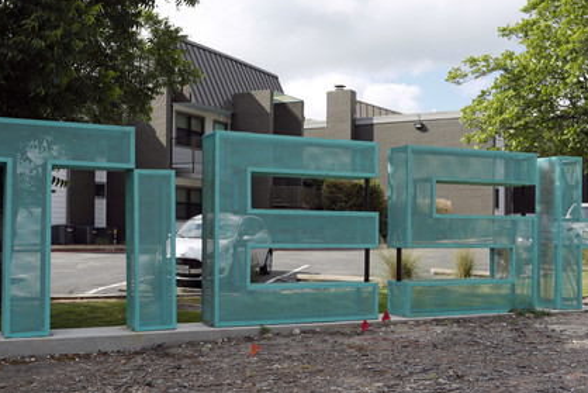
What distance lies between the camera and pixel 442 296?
9523 mm

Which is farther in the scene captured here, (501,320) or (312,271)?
(312,271)

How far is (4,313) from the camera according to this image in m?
6.82

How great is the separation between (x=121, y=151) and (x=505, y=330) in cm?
553

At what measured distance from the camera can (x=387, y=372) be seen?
6307 mm

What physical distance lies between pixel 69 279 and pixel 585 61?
46.5 feet

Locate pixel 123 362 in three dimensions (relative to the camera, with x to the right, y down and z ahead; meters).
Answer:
(-1.80, 1.74, 6.66)

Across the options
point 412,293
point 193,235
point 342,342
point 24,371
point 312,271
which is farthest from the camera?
point 312,271

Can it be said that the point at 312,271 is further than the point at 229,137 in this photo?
Yes

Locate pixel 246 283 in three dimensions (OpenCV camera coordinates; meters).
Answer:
(-0.60, 1.11, 8.13)

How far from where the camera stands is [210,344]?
759 centimetres

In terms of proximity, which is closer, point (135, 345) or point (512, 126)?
point (135, 345)

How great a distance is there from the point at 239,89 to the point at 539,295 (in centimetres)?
2462

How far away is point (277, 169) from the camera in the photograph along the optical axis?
8.32 m

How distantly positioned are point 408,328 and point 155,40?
248 inches

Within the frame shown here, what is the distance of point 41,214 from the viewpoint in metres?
7.06

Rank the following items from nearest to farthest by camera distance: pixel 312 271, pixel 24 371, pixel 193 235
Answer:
1. pixel 24 371
2. pixel 193 235
3. pixel 312 271

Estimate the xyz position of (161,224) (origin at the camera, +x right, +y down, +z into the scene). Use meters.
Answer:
(-1.59, 0.34, 7.63)

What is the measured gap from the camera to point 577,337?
8328 millimetres

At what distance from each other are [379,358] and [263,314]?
1859 mm

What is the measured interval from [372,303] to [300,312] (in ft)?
3.65

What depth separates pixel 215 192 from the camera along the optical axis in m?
7.94

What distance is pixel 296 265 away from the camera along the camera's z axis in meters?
17.9
